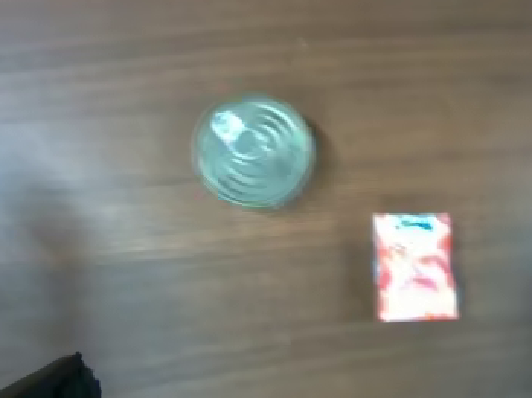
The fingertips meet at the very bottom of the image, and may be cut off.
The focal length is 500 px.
Input: Operator question: is the can to the gripper's left in this view? Format: JSON
Output: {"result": true}
Input: What is the projected distance from the fingertips to the can along the approach direction in millimetres? Format: JSON
Output: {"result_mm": 237}
